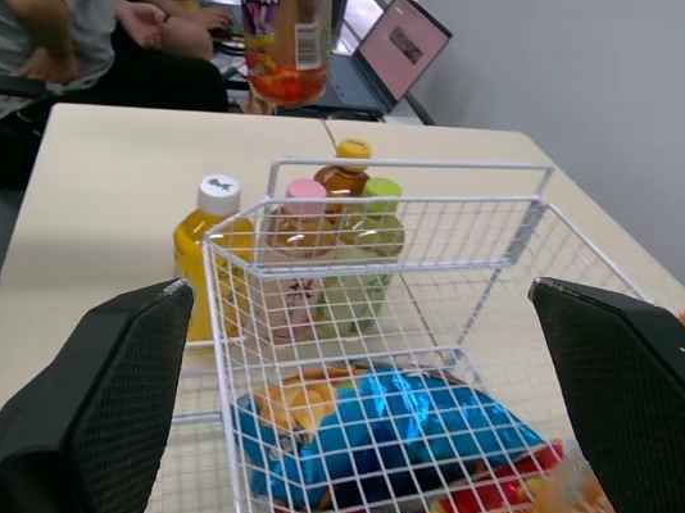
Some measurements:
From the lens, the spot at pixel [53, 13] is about 0.97 m away.
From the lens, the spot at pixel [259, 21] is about 0.36 m away.
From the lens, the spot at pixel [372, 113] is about 1.24 m away.
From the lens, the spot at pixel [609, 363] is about 0.08 m away.
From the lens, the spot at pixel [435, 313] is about 0.54 m away.
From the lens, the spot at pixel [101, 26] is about 1.14 m away.
